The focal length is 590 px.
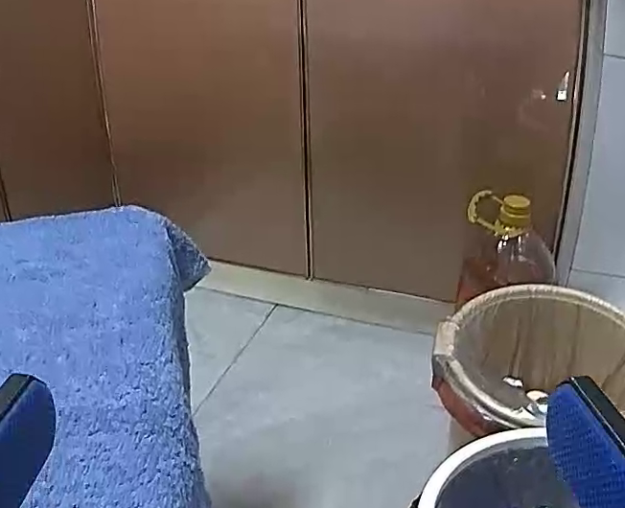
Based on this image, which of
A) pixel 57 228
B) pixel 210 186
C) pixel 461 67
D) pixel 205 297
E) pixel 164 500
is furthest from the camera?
pixel 205 297

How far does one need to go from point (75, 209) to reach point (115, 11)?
0.402 meters

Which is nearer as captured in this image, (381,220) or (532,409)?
(532,409)

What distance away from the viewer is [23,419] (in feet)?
0.304

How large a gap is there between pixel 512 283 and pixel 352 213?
1.044 feet

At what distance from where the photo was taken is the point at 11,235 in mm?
523

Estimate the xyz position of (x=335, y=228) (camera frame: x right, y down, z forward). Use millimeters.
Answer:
(41, -46, 1076)

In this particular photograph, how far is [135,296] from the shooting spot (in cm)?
44.0

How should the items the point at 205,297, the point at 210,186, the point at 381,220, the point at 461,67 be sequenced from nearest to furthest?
the point at 461,67, the point at 381,220, the point at 210,186, the point at 205,297

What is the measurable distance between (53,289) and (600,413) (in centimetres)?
43.8

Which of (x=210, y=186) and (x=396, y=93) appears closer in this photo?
(x=396, y=93)

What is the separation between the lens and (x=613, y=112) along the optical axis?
0.643 m

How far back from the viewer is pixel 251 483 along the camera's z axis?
828 mm

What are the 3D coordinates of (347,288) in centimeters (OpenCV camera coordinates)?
(6.7, 6.8, 113.4)

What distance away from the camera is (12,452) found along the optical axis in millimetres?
87

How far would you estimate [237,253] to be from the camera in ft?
3.915

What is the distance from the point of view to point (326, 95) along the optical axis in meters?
0.958

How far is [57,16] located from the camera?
95.7 centimetres

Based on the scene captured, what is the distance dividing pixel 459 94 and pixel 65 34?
2.382ft

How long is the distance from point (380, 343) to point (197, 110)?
1.821ft

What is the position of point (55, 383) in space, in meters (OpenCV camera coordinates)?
(-0.166, 0.086, 0.351)

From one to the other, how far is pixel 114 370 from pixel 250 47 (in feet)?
2.417

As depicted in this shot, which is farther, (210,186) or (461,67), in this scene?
(210,186)
